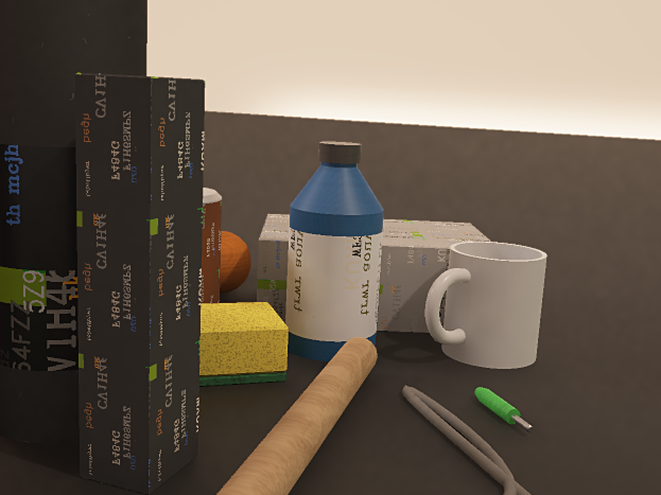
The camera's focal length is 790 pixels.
the plug near [501, 408] farther than the box near [138, 275] by - 12.4 cm
the bottle near [333, 257] depth from viewpoint - 54.5 cm
nearer the camera, the spot at pixel [125, 253] or the mug near [489, 304] - the spot at pixel [125, 253]
the spot at pixel [108, 141] vs the spot at pixel [555, 244] closest - the spot at pixel [108, 141]
the spot at pixel [45, 248] depth from viewpoint - 39.3 cm
